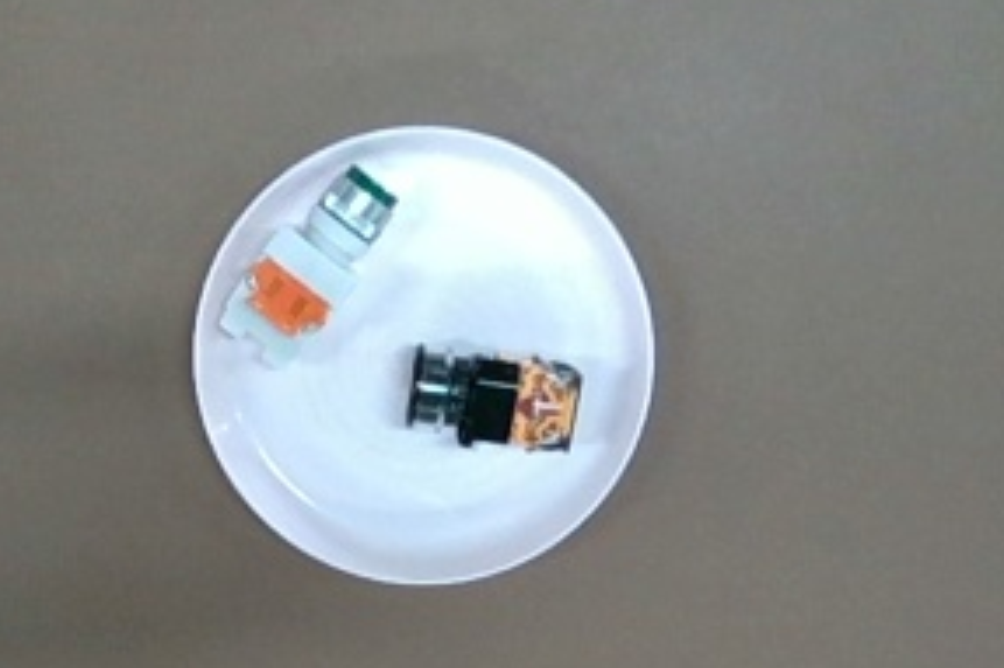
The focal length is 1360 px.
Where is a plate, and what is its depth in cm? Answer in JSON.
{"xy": [495, 257], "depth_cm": 54.9}
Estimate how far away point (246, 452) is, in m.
0.560
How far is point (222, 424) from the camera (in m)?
0.556
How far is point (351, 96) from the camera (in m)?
0.542
